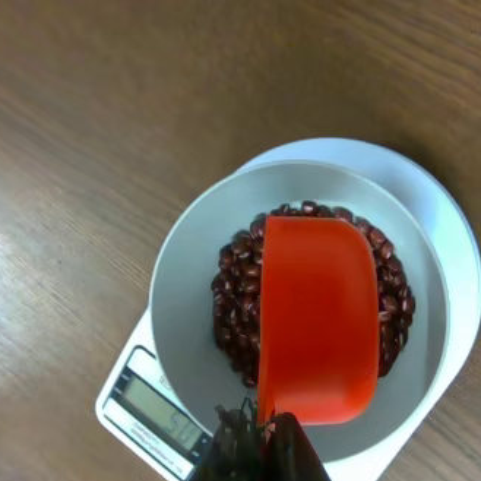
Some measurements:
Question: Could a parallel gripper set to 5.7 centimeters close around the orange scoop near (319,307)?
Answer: Yep.

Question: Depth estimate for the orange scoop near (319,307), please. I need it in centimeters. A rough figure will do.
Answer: Approximately 12 centimeters.

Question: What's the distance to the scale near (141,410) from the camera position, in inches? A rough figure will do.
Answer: Approximately 11 inches.

